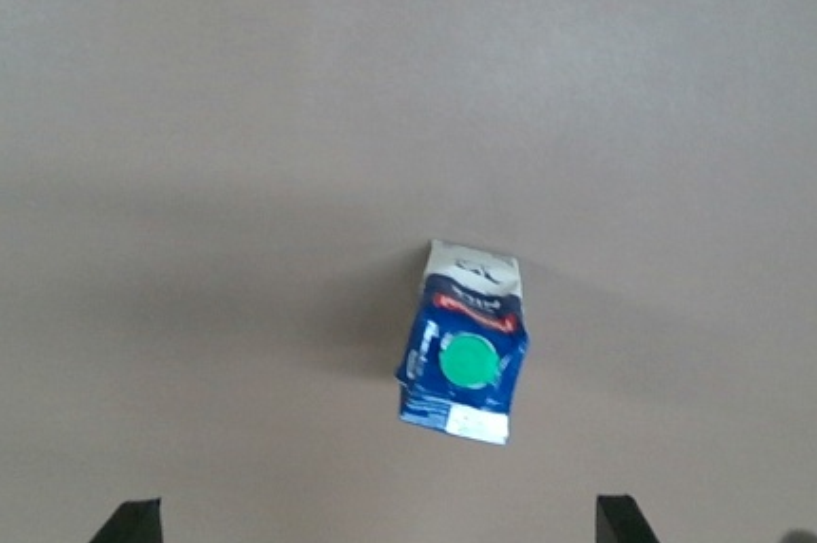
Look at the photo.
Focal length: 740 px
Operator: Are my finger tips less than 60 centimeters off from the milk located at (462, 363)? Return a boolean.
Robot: True
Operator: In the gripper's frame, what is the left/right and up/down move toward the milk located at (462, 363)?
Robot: Right by 3.4 centimeters, then down by 4.7 centimeters
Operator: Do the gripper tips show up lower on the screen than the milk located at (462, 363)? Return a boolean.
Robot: True
